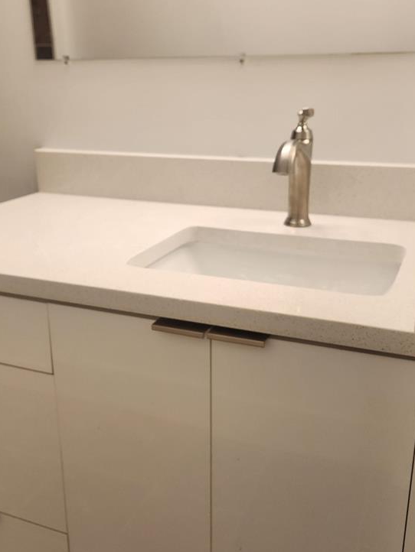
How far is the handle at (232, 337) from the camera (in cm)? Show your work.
Opposite edges: (206, 332), (266, 342)
Physical size ≈ 7.9 cm
Size in pixels = √((266 − 206)² + (342 − 332)²) = 61 px
Focal length ≈ 610 px
Depth = focal length × physical size ÷ size in pixels = 610 × 7.9 ÷ 61 = 79.0 cm
